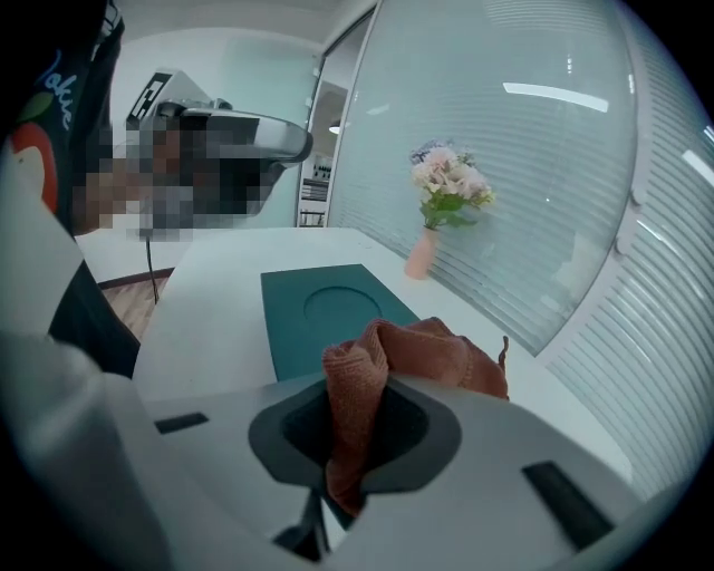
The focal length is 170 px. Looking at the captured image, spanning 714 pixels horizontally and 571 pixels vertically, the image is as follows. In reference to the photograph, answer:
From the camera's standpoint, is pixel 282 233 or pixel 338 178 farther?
pixel 338 178

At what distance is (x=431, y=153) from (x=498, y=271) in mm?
292

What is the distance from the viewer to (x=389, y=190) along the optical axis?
57.0cm

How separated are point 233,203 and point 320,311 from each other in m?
0.14

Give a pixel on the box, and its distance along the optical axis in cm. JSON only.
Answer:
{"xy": [320, 316], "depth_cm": 16.0}

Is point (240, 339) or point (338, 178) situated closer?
point (240, 339)

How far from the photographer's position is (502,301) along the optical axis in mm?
320

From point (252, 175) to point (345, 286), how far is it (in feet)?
0.50

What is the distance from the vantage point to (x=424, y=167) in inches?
10.07

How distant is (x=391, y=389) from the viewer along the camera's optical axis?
0.263 feet

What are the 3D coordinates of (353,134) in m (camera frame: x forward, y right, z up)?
(0.676, -0.034, 0.756)

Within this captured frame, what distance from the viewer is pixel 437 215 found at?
0.32 m

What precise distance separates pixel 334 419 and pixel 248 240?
0.52m

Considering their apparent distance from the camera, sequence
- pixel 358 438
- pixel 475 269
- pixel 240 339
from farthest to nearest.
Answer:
pixel 475 269, pixel 240 339, pixel 358 438

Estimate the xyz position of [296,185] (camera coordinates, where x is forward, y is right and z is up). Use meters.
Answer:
(1.609, -0.693, 1.082)

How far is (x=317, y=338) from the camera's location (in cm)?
13.6

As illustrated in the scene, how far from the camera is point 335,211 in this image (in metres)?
0.93

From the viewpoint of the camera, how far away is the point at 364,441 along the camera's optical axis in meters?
0.08

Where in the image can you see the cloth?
[415,351]
